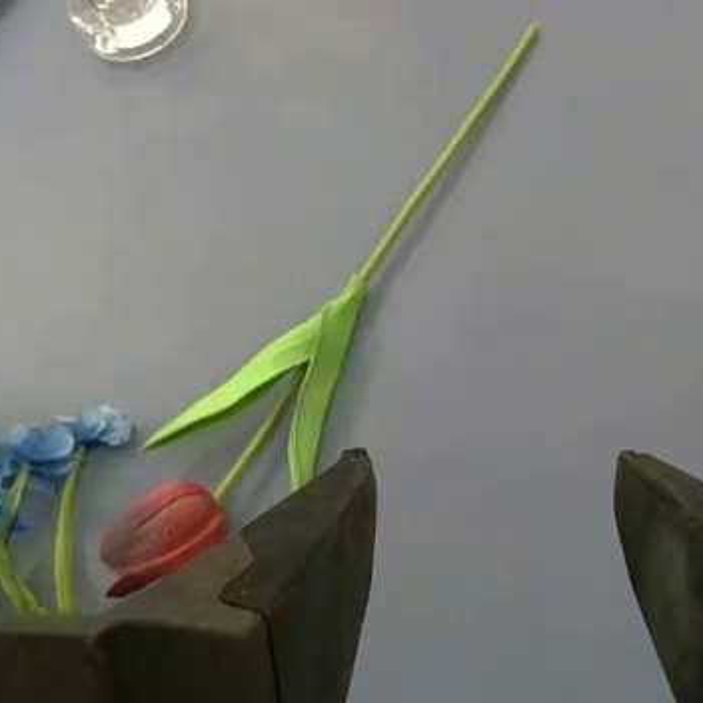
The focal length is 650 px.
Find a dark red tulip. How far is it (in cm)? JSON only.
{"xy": [164, 532], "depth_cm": 23.5}
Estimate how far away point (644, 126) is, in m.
0.313
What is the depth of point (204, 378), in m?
0.289
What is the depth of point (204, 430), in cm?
27.9
